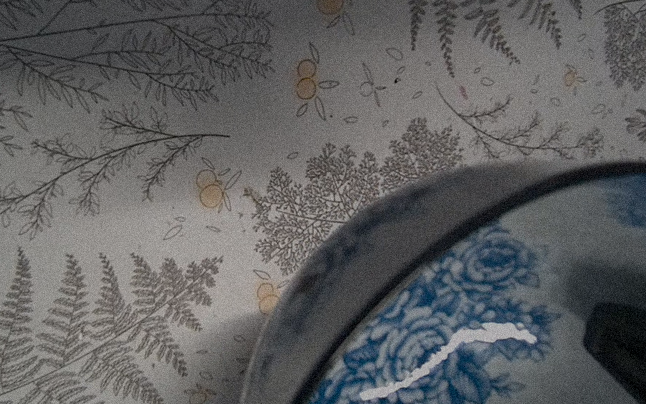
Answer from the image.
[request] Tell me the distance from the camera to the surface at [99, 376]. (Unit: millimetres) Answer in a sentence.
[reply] The distance from the camera to the surface at [99, 376] is 202 mm.
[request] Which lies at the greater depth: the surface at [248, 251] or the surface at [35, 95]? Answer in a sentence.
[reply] Between the surface at [248, 251] and the surface at [35, 95], the more distant from the lens is the surface at [248, 251].
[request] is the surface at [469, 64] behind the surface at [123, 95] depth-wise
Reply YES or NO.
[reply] YES
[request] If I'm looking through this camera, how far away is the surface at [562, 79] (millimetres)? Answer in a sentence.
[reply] The surface at [562, 79] lies at roughly 295 mm from the camera.
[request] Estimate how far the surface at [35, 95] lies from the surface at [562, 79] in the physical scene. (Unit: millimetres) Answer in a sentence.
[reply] A string stretched from the surface at [562, 79] to the surface at [35, 95] would measure 270 mm.
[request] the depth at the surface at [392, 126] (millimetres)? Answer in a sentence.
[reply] The z-distance from the camera to the surface at [392, 126] is 246 mm.
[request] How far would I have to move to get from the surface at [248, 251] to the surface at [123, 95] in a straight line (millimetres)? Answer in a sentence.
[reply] Measured in 3D, the distance from the surface at [248, 251] to the surface at [123, 95] is 86 mm.
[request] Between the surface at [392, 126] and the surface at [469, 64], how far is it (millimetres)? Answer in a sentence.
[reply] The vector from the surface at [469, 64] to the surface at [392, 126] has a length of 52 mm.
